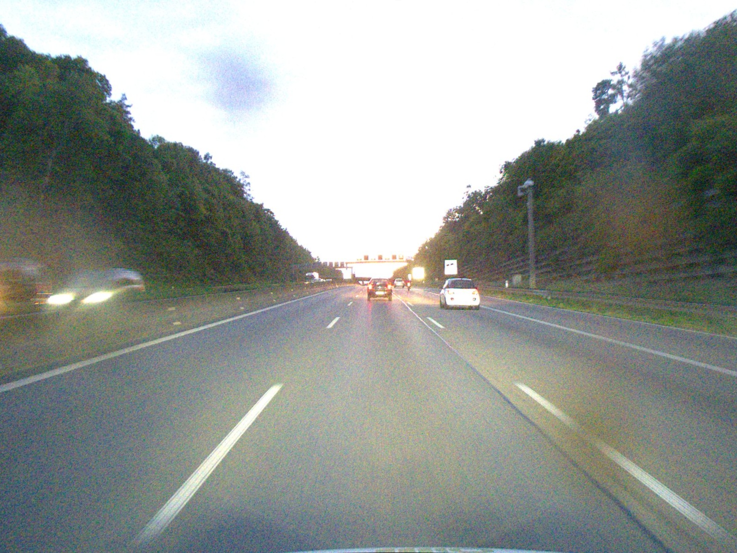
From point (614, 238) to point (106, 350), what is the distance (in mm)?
35205

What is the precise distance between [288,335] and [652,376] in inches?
409

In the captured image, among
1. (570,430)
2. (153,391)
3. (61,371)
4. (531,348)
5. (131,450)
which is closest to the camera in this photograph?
(131,450)

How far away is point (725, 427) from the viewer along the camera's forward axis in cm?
752

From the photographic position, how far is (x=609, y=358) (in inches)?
544

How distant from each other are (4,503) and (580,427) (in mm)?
5253

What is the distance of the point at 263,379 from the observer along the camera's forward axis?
432 inches

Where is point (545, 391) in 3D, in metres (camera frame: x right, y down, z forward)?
(2.41, 1.49, 10.06)

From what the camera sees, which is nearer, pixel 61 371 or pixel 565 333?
pixel 61 371

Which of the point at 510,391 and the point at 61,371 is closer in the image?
the point at 510,391

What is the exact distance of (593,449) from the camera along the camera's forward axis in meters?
6.62

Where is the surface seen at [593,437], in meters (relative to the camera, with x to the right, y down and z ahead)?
(2.18, 1.49, 7.17)

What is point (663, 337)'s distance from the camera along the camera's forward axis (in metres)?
18.9

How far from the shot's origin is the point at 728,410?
333 inches

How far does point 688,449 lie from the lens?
21.5ft

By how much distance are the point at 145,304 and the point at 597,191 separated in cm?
4069

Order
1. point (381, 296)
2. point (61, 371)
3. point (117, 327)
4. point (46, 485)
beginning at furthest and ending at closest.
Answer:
point (381, 296)
point (117, 327)
point (61, 371)
point (46, 485)

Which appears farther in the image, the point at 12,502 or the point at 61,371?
the point at 61,371

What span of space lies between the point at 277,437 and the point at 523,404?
10.8 feet

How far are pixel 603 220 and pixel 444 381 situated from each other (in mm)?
39743

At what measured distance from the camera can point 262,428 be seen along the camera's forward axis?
7616 millimetres

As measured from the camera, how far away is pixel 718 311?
883 inches

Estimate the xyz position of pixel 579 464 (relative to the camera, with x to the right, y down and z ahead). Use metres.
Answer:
(1.75, 1.48, 6.11)
